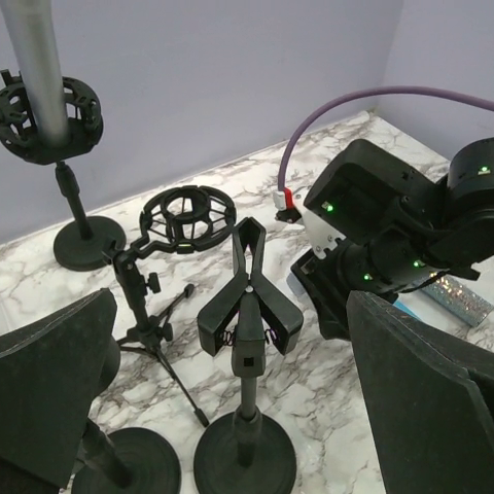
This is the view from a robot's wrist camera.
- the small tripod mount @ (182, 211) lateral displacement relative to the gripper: 3 inches to the left
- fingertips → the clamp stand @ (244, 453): 12 inches
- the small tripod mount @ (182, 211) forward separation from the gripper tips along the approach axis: 9 inches
